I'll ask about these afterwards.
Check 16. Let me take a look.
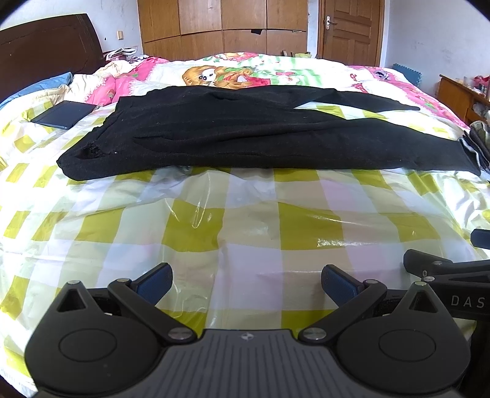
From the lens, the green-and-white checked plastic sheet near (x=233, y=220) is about 22 centimeters away.
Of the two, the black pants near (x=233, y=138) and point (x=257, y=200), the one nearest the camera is point (x=257, y=200).
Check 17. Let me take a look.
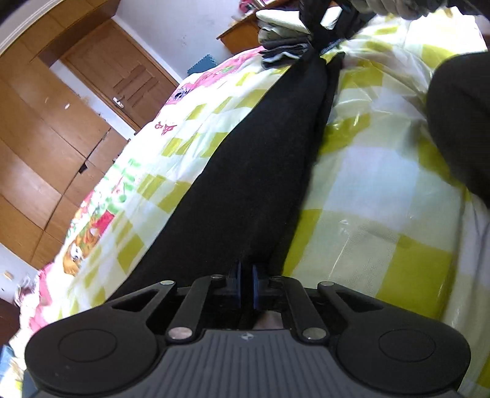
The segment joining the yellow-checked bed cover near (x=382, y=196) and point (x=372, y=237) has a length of 3 centimeters.
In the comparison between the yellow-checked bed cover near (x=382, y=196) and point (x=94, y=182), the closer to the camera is the yellow-checked bed cover near (x=382, y=196).
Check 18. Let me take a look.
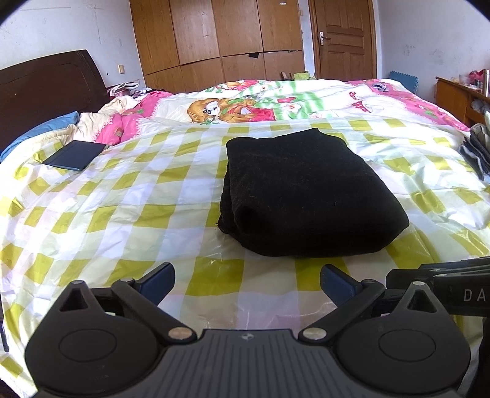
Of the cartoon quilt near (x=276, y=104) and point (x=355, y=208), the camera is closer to point (x=355, y=208).
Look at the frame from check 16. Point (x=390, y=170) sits 30 centimeters from the camera.
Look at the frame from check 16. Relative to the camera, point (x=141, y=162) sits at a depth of 28 centimeters.
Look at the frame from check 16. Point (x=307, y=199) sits 24 centimeters from the camera.
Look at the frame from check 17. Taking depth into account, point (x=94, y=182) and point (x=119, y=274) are 210 centimeters apart.
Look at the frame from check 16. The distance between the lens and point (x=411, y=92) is 73 centimeters.
